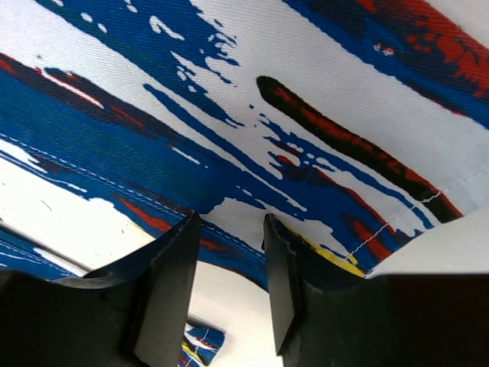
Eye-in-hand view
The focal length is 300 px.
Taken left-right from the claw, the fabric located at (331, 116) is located four centimetres right.
